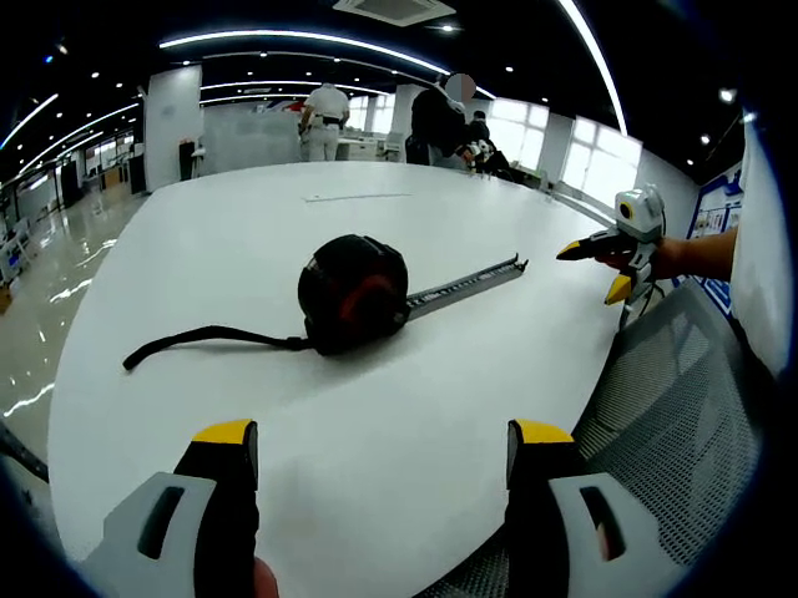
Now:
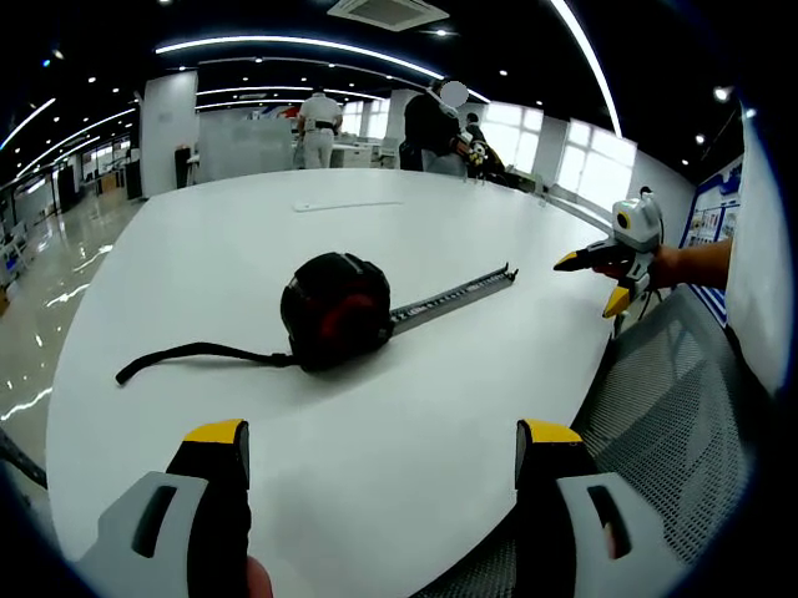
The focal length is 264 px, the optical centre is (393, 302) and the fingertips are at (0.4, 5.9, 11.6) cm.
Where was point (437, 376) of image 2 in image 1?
[451, 362]
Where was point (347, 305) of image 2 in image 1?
[366, 286]
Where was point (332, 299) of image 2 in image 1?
[352, 280]
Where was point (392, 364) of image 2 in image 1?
[407, 349]
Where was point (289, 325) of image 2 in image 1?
[307, 307]
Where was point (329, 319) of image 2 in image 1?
[349, 300]
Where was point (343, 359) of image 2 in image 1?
[359, 343]
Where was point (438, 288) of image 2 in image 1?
[450, 277]
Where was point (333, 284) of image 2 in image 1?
[354, 265]
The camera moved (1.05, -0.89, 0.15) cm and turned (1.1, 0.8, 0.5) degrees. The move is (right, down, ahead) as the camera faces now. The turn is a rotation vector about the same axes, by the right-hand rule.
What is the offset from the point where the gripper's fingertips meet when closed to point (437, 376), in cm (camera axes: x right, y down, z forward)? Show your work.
In image 1: (451, 362)
Lens distortion: too large to triangulate
Depth: about 21.8 cm
Right of the camera: about 3.7 cm
Down from the camera: about 6.4 cm
From the fingertips = (right, down, depth) - fingertips = (3.7, 6.4, 21.8) - (0.4, 5.9, 11.6) = (3.3, 0.5, 10.2) cm
Between the fingers? no
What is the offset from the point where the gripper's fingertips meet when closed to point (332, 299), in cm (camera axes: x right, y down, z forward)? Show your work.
In image 1: (352, 280)
Lens distortion: small
Without the rotation = (352, 280) rotated by (-1.1, -0.8, -0.5) degrees = (348, 285)
Disparity in x = 348 - 332 = 16 px
Pixels from centre = 348 - 393 = -45 px
Depth = (focal length * move right - pixels from centre * move ahead) / disparity = (264 * 1.05 - (-45) * 0.15) / 16 = (277.2 - (-6.75)) / 16 = 283.95 / 16 = 17.7 cm
Right of the camera = (x - centre x) * depth / focal length = (332 - 393) * 17.7 / 264 = -4.1 cm
Down from the camera = (y - centre y) * depth / focal length = (299 - 302) * 17.7 / 264 = -0.2 cm
From the fingertips = (right, down, depth) - fingertips = (-4.1, -0.2, 17.7) - (0.4, 5.9, 11.6) = (-4.5, -6.1, 6.1) cm
Between the fingers? no
